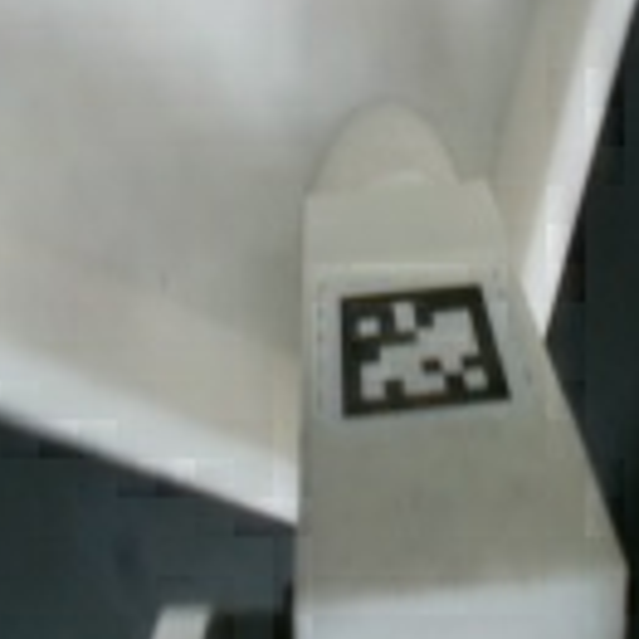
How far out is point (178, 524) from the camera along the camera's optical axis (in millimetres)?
174

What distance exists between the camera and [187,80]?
0.151 meters

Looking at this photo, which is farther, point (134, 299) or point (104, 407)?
point (134, 299)

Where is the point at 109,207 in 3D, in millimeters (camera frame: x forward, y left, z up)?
(156, 41, 13)

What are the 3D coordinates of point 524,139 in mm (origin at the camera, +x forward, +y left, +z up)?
(150, -41, 20)

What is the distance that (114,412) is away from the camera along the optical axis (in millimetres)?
136

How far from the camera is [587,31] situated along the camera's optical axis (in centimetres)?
14.2

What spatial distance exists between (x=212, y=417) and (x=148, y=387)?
0.011 m

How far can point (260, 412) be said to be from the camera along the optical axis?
0.481 feet

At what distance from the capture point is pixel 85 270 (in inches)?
6.23

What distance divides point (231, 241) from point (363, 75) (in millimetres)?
33

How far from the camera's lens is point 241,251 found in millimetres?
159

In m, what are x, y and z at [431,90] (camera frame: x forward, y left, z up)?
(0.154, -0.023, 0.026)

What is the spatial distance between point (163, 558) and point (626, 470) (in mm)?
107

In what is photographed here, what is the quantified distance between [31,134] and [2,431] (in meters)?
0.037

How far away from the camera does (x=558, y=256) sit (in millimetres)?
138

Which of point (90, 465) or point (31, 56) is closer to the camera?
point (31, 56)

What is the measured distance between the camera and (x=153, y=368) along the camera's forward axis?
0.472 ft

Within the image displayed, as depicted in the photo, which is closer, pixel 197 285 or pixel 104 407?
pixel 104 407

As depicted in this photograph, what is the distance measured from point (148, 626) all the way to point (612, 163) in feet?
0.386

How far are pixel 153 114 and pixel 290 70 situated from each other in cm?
2.7
